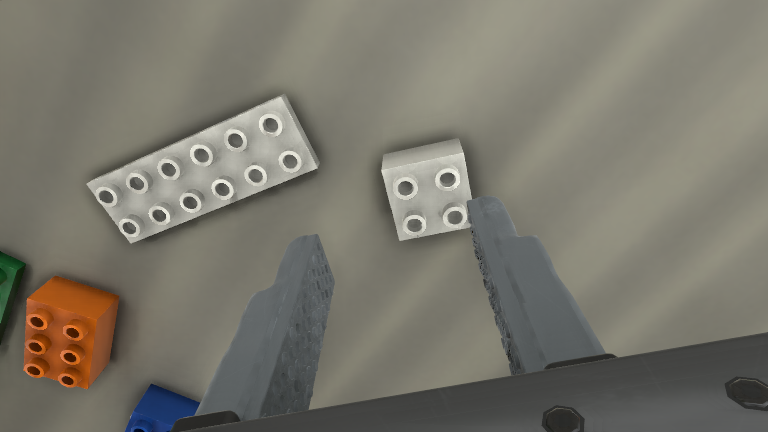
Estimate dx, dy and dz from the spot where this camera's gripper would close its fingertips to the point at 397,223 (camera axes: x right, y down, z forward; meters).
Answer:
(0.001, -0.006, 0.033)

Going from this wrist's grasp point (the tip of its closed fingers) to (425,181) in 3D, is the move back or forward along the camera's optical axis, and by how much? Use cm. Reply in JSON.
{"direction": "forward", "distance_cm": 2.5}

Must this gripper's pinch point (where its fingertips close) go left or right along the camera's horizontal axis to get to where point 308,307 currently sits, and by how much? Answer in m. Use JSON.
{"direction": "left", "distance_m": 0.025}

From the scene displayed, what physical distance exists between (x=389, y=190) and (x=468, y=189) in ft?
0.100

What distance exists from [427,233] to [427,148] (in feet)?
0.112

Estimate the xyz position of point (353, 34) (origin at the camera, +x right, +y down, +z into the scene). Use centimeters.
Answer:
(-1.1, -6.8, 17.4)

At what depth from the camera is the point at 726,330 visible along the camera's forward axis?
226mm

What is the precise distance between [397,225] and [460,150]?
3.9 cm

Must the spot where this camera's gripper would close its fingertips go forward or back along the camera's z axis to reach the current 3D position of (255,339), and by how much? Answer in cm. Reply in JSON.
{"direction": "back", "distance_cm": 4.6}

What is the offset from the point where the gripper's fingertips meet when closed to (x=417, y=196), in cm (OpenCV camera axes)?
(0.9, -1.6, 2.8)

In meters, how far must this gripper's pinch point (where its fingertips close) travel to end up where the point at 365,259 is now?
0.066

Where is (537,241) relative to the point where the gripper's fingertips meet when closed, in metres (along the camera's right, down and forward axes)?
(0.033, -0.003, -0.039)

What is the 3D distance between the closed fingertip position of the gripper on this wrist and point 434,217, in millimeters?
36

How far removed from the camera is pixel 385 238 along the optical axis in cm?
21.1

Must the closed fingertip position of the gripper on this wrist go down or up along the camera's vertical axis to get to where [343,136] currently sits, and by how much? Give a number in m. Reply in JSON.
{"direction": "up", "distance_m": 0.042}

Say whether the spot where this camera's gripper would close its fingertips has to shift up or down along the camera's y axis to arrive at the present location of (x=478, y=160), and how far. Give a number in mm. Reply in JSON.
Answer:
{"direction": "up", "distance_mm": 32}

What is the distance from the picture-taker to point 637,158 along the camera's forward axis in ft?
0.623

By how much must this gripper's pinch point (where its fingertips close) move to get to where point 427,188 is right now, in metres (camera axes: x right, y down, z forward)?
(0.012, -0.019, 0.026)

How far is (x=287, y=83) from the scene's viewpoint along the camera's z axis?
0.598ft

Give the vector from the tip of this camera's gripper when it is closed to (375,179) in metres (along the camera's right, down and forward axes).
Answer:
(-0.008, -0.024, 0.046)
